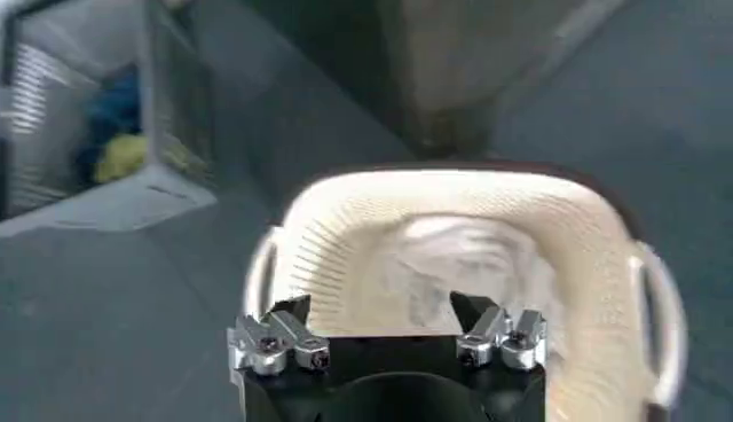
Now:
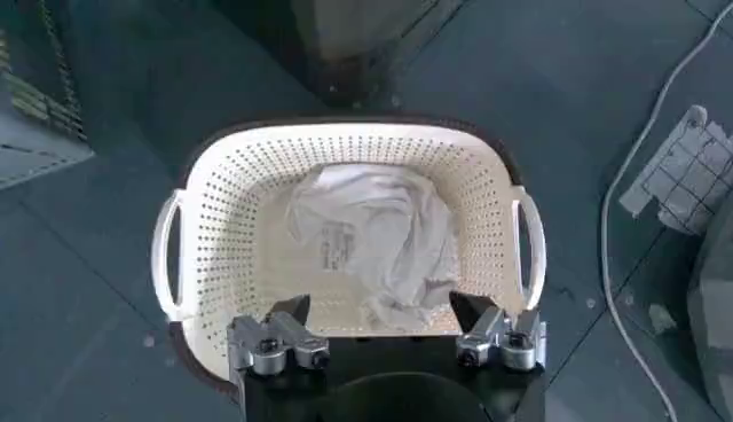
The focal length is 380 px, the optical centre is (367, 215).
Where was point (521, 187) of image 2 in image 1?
[644, 244]
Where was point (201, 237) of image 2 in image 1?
[294, 278]
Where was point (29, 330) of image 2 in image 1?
[146, 350]
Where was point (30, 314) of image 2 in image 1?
[149, 336]
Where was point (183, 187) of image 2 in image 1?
[281, 225]
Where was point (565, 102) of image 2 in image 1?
[701, 156]
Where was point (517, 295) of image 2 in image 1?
[641, 377]
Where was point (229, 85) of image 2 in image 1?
[335, 141]
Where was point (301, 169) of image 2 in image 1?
[395, 218]
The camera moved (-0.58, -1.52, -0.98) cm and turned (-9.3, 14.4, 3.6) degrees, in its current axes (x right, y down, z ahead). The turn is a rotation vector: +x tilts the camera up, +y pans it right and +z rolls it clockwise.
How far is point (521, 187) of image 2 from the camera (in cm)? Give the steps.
Match in image 1: (644, 244)
Lens distortion: small
Corrected for the turn = (644, 244) rotated by (9.3, -14.4, -3.6) degrees = (518, 170)
Parallax in y = 170 - 187 = -17 px
Pixels from centre = 170 - 215 = -45 px
Depth = (focal length * move down - pixels from centre * move ahead) / parallax = (380 * (-1.52) - (-45) * (-0.98)) / (-17) = (-577.6 - 44.1) / (-17) = -621.7 / (-17) = 36.6 cm
